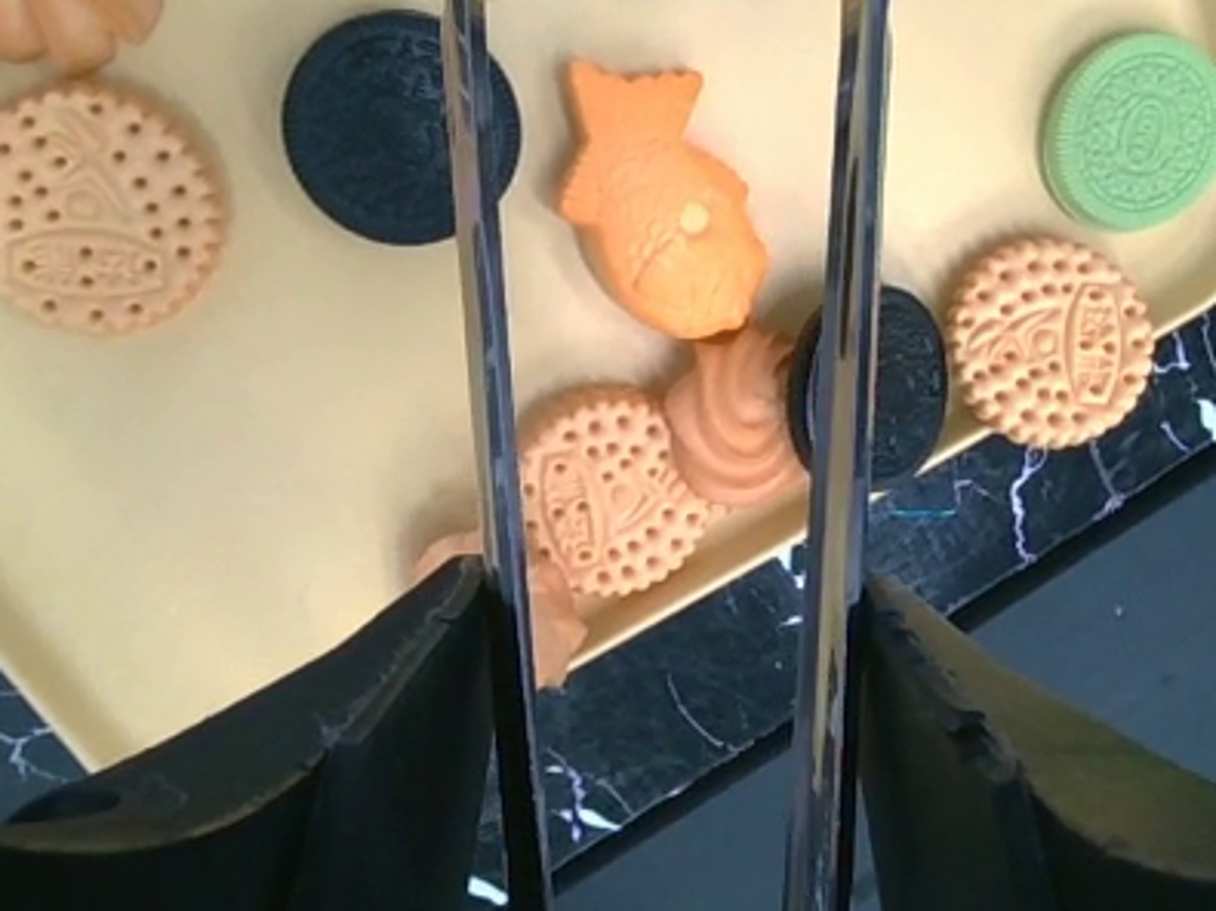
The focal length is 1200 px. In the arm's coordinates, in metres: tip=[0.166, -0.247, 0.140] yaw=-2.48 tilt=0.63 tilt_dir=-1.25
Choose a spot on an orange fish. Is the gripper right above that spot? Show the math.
Orange fish: at (657, 204)
Where the gripper would land: (544, 368)
Gap right in the image ≈ 0.022 m
Gap up in the image ≈ 0.038 m
Image right, in the arm's axes = (cos(yaw), sin(yaw)) = (cos(-2.48), sin(-2.48)) = (-0.789, -0.614)
Image up, in the arm's axes = (-sin(yaw), cos(yaw)) = (0.614, -0.789)
Move = gap right * image right + gap up * image up = 0.022 * (-0.789, -0.614) + 0.038 * (0.614, -0.789) = (0.006, -0.043) m
Goal = tip + move = (0.166, -0.247) + (0.006, -0.043) = (0.172, -0.290) m
Distance to move = sqrt(0.006^2 + (-0.043)^2) = 0.043 m
Lined up (within 0.02 m)? 0.043 >= 0.02, so no
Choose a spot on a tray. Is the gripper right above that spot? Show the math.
Tray: at (155, 518)
Where the gripper would land: (544, 368)
Gap right in the image ≈ -0.086 m
Gap up in the image ≈ -0.031 m
Image right, in the arm's axes = (cos(yaw), sin(yaw)) = (cos(-2.48), sin(-2.48)) = (-0.789, -0.614)
Image up, in the arm's axes = (-sin(yaw), cos(yaw)) = (0.614, -0.789)
Move = gap right * image right + gap up * image up = -0.086 * (-0.789, -0.614) + (-0.031) * (0.614, -0.789) = (0.049, 0.077) m
Goal = tip + move = (0.166, -0.247) + (0.049, 0.077) = (0.215, -0.170) m
Distance to move = sqrt(0.049^2 + 0.077^2) = 0.091 m
Lined up (within 0.02 m)? 0.091 >= 0.02, so no
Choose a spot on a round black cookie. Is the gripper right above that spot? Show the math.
Round black cookie: at (367, 87)
Where the gripper would land: (544, 368)
Gap right in the image ≈ -0.036 m
Gap up in the image ≈ 0.060 m
Image right, in the arm's axes = (cos(yaw), sin(yaw)) = (cos(-2.48), sin(-2.48)) = (-0.789, -0.614)
Image up, in the arm's axes = (-sin(yaw), cos(yaw)) = (0.614, -0.789)
Move = gap right * image right + gap up * image up = -0.036 * (-0.789, -0.614) + 0.060 * (0.614, -0.789) = (0.065, -0.025) m
Goal = tip + move = (0.166, -0.247) + (0.065, -0.025) = (0.231, -0.272) m
Distance to move = sqrt(0.065^2 + (-0.025)^2) = 0.070 m
Lined up (within 0.02 m)? 0.070 >= 0.02, so no
